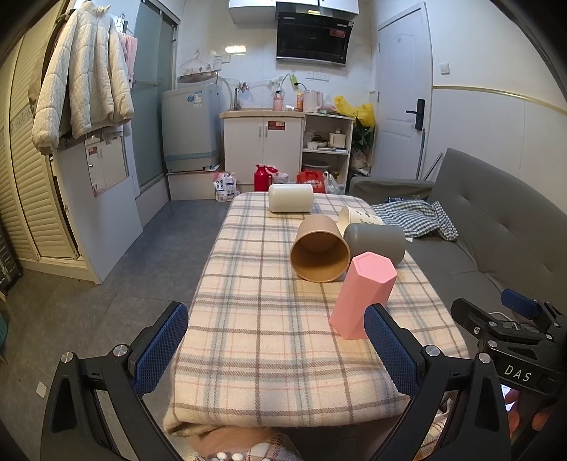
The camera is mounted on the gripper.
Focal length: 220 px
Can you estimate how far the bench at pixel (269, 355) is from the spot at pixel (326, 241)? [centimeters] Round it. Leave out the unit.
22
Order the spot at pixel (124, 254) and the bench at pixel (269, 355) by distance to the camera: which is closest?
bench at pixel (269, 355)
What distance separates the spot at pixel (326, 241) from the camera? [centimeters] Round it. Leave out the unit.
37
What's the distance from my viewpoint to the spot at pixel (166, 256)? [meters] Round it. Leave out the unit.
1.21
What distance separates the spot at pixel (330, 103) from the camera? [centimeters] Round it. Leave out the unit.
176
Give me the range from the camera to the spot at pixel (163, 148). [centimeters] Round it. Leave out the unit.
170
